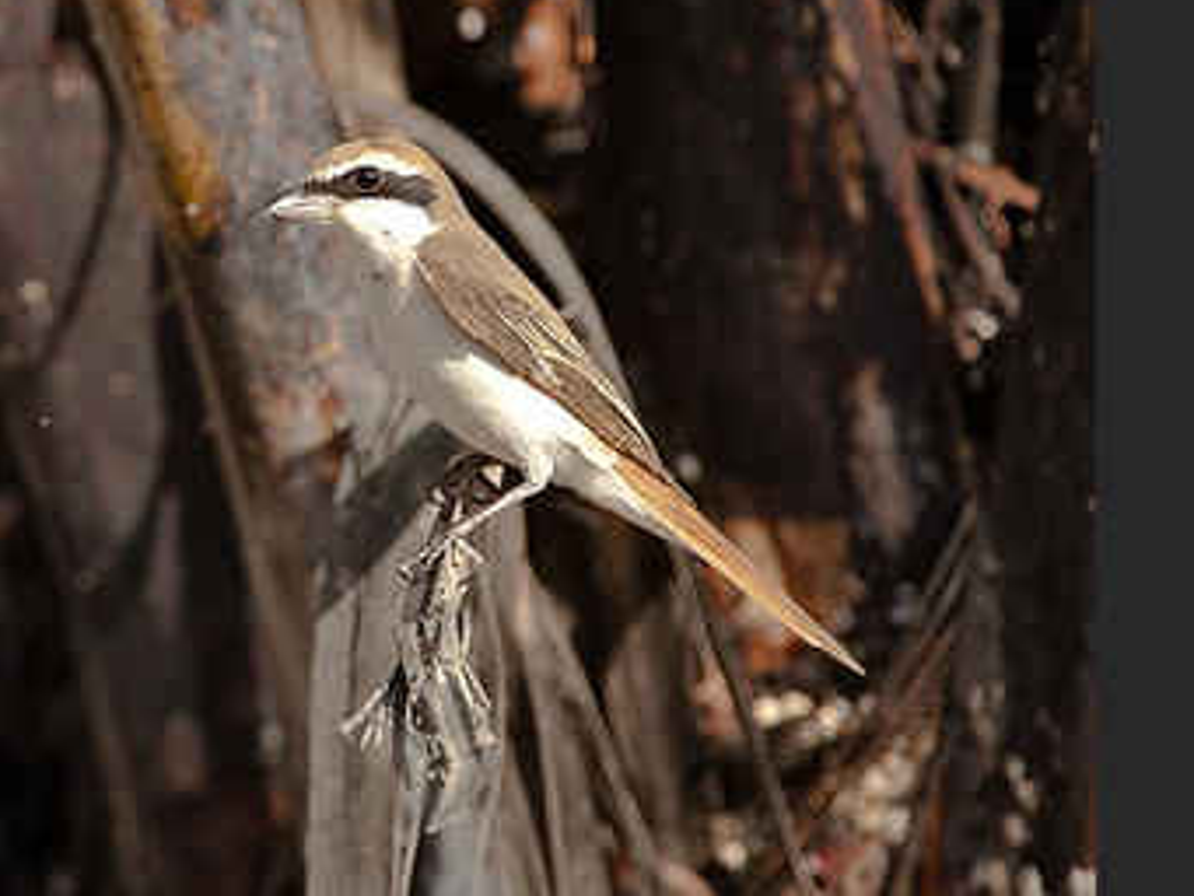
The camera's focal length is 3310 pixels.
| the bird @ (498, 355) len (centimeters) | 16 |
